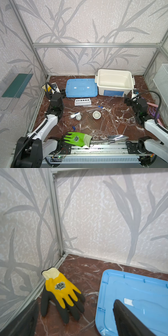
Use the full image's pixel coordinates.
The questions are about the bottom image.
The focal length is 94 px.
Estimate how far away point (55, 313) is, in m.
0.309
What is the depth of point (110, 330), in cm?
26.4
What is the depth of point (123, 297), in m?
0.336
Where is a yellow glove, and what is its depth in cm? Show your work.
Location: (59, 291)
Opposite edges: (62, 320), (63, 274)
Size in pixels = √((63 − 62)² + (320 − 274)²) = 46 px
Real size ≈ 15.6 cm
Distance = focal length × real size ÷ size in pixels = 94 × 15.6 ÷ 46 = 31.9 cm
